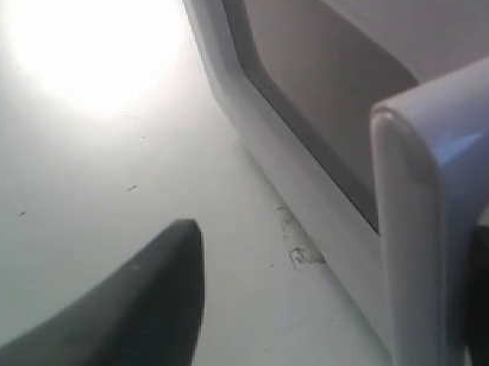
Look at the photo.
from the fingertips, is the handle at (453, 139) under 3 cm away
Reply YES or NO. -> NO
